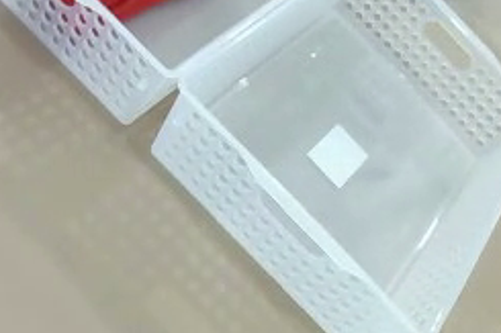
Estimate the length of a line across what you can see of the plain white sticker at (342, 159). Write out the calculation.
Actual span ≈ 3.7 cm
Edges: (321, 138), (355, 173)
Apparent span = √((355 − 321)² + (173 − 138)²) = 49 px
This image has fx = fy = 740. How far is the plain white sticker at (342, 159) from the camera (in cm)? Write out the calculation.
Depth = focal length × actual span / apparent span = 740 × 3.7 / 49 = 55.9 cm
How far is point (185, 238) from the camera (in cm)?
46.4
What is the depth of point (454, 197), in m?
0.591
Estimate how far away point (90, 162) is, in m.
0.459
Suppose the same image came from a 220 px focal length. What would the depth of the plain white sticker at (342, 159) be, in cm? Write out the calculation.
Depth = focal length × actual span / apparent span = 220 × 3.7 / 49 = 16.6 cm
